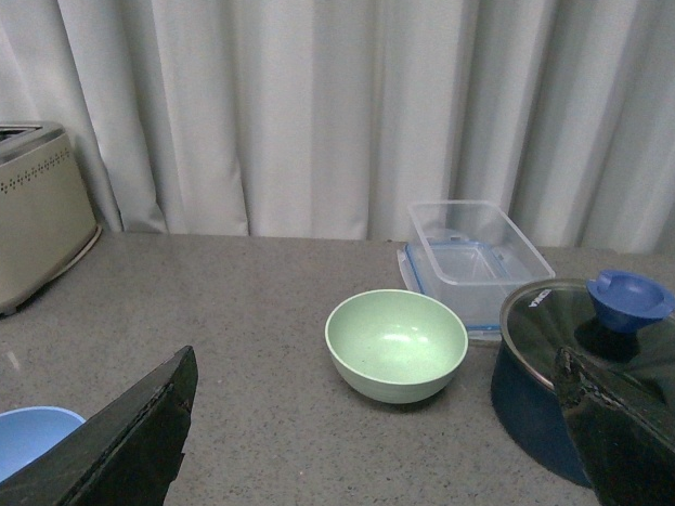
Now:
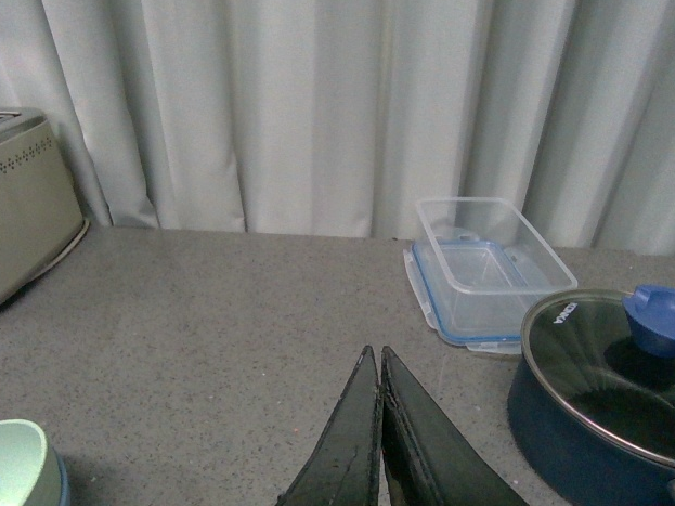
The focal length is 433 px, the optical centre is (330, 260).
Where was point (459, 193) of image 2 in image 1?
[449, 197]
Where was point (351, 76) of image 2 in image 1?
[347, 89]
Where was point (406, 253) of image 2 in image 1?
[400, 252]
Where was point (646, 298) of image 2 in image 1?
[608, 281]
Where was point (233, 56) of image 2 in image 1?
[238, 72]
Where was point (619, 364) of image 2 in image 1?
[587, 342]
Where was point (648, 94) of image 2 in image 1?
[620, 104]
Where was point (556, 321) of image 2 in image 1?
[531, 305]
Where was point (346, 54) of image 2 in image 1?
[341, 70]
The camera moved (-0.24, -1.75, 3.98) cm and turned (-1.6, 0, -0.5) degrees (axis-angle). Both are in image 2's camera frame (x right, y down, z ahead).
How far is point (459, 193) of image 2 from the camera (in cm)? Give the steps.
Same point in image 1: (449, 197)
Lens distortion: small
Corrected for the turn = (449, 197) rotated by (1.6, 0, 0.5) degrees = (450, 186)
Parallax in x = 450 - 459 = -9 px, too small to triangulate
Estimated depth: about 62.7 cm
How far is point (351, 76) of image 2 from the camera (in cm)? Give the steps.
Same point in image 1: (347, 89)
Lens distortion: small
Corrected for the turn = (347, 89) rotated by (1.6, 0, 0.5) degrees = (349, 75)
Parallax in x = 349 - 351 = -2 px, too small to triangulate
Estimated depth: about 53.4 cm
